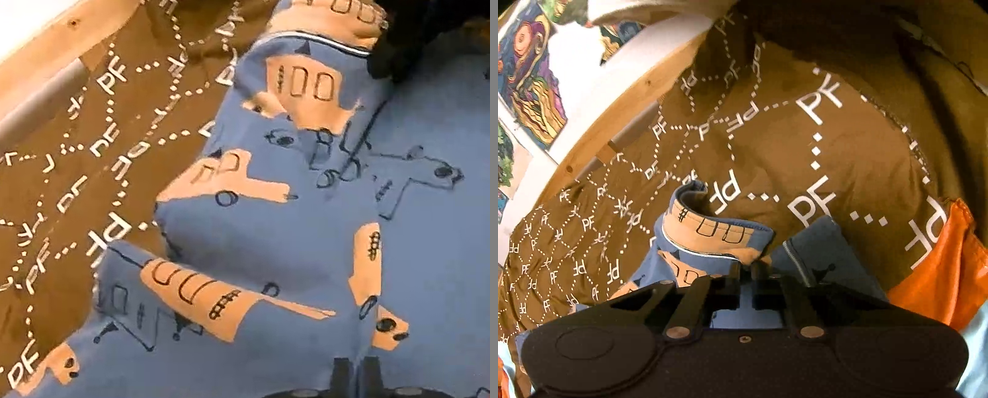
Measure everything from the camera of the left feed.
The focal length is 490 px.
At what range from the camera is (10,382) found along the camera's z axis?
0.279 meters

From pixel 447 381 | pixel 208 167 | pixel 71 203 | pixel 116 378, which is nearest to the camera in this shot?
pixel 447 381

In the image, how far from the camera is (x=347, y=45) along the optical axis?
275 mm

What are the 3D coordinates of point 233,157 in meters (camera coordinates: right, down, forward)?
(-0.007, -0.022, 0.259)

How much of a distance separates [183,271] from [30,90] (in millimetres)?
373

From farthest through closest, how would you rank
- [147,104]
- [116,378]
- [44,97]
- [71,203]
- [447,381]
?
[44,97] → [147,104] → [71,203] → [116,378] → [447,381]

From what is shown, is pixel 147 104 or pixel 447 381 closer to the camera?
pixel 447 381

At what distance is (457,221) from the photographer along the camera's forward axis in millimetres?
191

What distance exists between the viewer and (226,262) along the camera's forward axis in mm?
219

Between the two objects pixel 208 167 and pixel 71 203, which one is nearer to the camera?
pixel 208 167

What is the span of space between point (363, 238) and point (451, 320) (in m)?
0.058

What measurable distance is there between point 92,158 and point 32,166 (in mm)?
80

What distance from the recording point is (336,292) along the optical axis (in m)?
0.196

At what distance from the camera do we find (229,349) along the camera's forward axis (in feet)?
0.633

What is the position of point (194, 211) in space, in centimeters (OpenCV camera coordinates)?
(-2.4, 0.5, 23.0)

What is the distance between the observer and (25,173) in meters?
0.449

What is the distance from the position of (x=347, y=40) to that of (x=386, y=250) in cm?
14.1

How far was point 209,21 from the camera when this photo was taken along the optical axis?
1.439ft

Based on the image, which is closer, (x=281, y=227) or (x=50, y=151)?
(x=281, y=227)

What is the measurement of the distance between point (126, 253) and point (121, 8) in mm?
375

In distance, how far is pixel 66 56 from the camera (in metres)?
0.501

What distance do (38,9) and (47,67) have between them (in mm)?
102

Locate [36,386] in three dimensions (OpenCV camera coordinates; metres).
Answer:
(-0.118, 0.095, 0.235)
